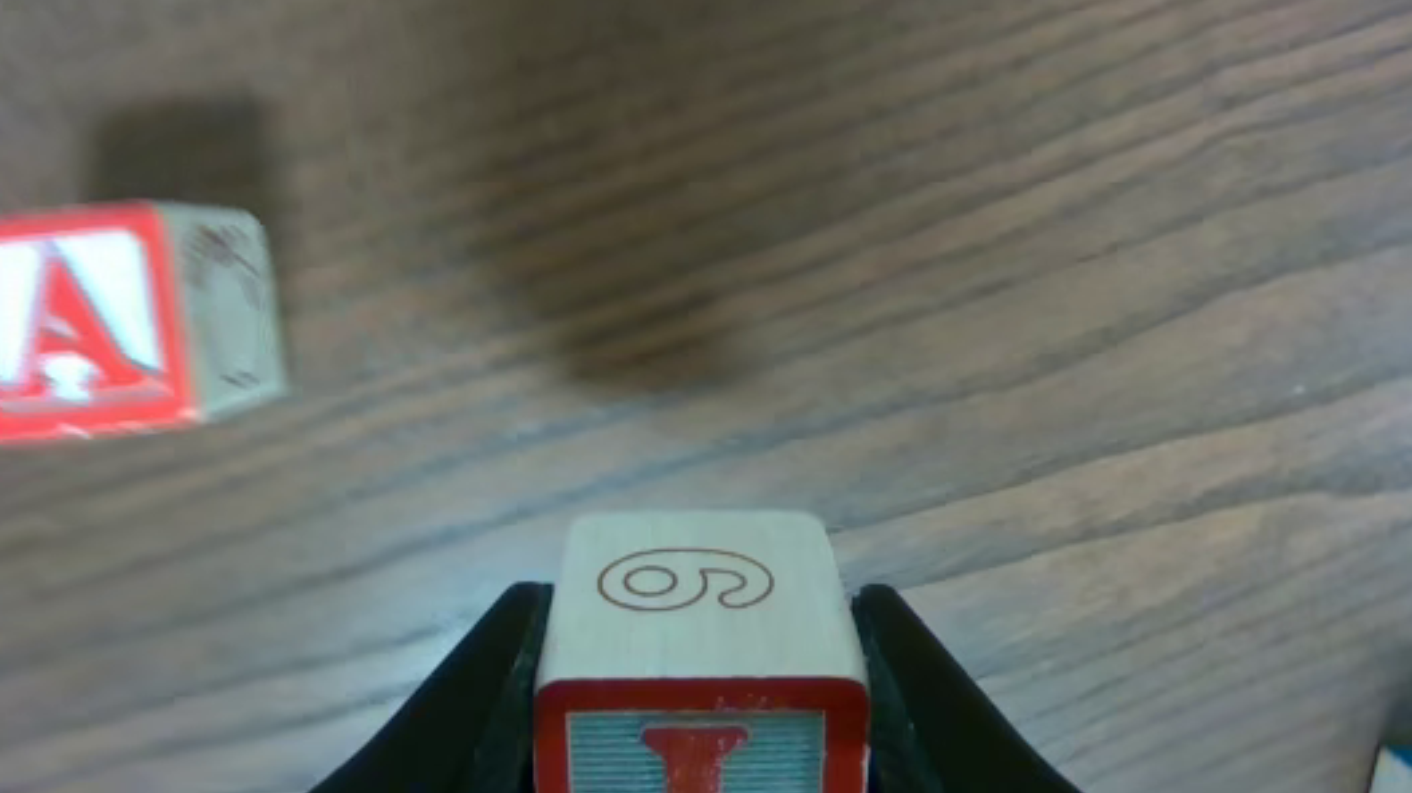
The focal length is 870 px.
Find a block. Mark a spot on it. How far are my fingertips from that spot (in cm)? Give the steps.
Where the fingertips would meet: pixel (686, 630), depth ≈ 9.5 cm
Block: pixel (703, 668), depth ≈ 7.6 cm
Forward = object depth - fingertip depth = 7.6 - 9.5 = -1.9 cm
Right of the fingertips ≈ 0.2 cm
Down from the fingertips ≈ -0.3 cm
Total distance = √(forward² + right² + down²) = √((-1.9)² + 0.2² + (-0.3)²) = 1.9 cm
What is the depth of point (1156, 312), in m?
0.156
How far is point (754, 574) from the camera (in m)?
0.090
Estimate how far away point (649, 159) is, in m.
0.149
